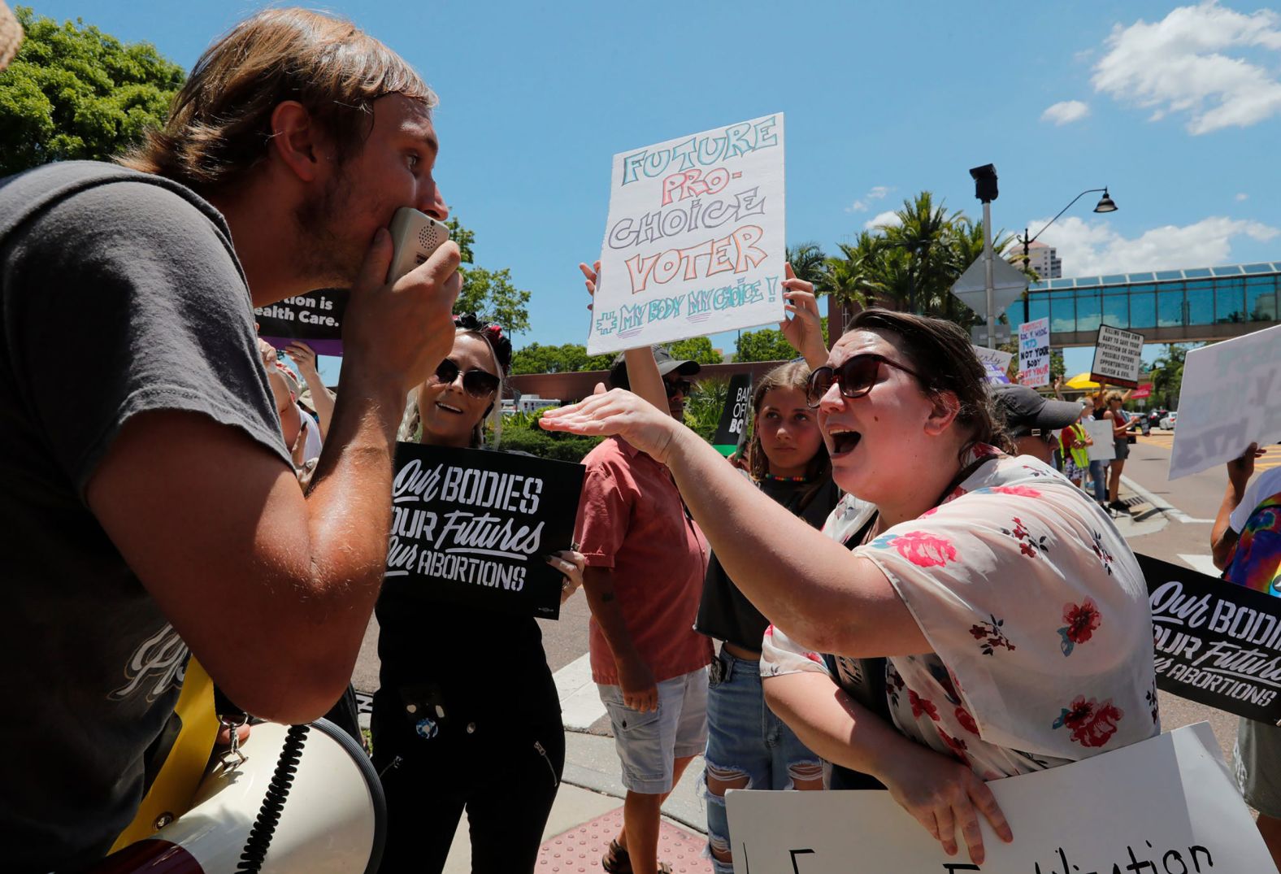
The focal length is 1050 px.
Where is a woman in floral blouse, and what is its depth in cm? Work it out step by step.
Position in the image: (922, 582)
Opposite edges: (620, 393), (1087, 756)
Apparent size = sqrt((1087 - 620)**2 + (756 - 393)**2) = 591 px
Actual size ~ 65.2 cm
Distance = focal length * actual size / apparent size = 1050 * 65.2 / 591 = 115.8 cm
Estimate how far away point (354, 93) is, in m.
0.993
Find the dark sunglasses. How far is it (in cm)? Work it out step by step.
Position in the image: (851, 377)
Opposite edges: (806, 389), (915, 371)
Apparent size = sqrt((915 - 806)**2 + (389 - 371)**2) = 110 px
Actual size ~ 14.3 cm
Distance = focal length * actual size / apparent size = 1050 * 14.3 / 110 = 136.5 cm
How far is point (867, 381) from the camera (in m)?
1.346
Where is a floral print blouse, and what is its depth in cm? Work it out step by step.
Position in the image: (1007, 623)
Opposite edges: (845, 496), (1153, 734)
Apparent size = sqrt((1153 - 845)**2 + (734 - 496)**2) = 389 px
Actual size ~ 41.9 cm
Distance = focal length * actual size / apparent size = 1050 * 41.9 / 389 = 113.1 cm
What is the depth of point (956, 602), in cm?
108.6
